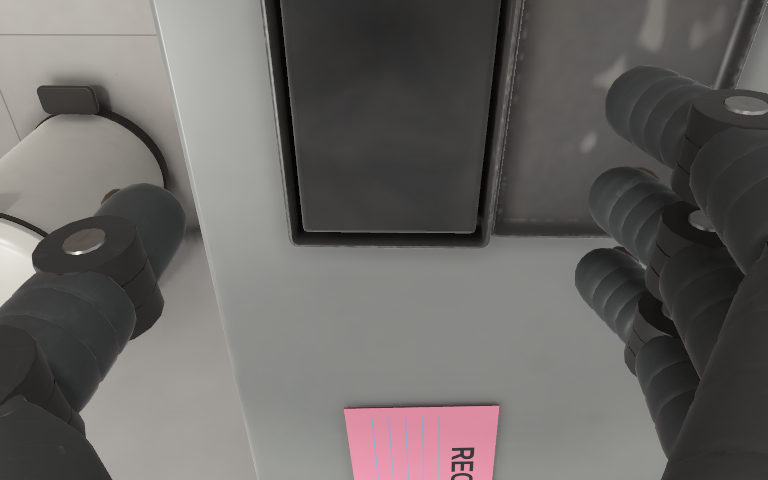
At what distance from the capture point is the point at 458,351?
0.865ft

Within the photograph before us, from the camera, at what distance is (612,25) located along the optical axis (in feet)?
0.576

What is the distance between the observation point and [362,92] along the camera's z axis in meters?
0.178

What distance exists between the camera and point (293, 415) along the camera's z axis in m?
0.293

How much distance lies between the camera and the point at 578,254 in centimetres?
23.0

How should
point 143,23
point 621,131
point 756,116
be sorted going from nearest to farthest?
point 756,116
point 621,131
point 143,23

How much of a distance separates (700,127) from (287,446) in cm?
26.9

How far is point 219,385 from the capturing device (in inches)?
33.76

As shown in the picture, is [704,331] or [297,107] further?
[297,107]

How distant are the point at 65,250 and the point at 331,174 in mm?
98

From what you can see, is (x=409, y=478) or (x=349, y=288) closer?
(x=349, y=288)

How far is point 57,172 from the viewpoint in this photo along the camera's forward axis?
0.860 metres

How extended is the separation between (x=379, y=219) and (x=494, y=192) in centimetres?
4.1

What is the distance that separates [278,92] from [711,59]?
0.135 m

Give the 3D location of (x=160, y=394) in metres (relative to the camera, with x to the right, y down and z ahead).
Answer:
(-0.326, 0.225, 0.844)

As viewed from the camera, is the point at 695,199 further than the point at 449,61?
No

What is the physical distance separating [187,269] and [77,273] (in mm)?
1025

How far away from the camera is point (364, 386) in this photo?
279mm

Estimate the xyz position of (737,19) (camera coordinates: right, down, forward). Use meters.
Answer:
(0.106, -0.066, 0.174)

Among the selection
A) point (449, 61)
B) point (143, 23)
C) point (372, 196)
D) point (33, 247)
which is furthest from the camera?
point (143, 23)

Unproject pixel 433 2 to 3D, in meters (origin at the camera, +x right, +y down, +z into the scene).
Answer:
(0.014, -0.067, 0.162)

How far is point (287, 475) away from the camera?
32.4cm

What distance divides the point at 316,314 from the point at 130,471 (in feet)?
2.076
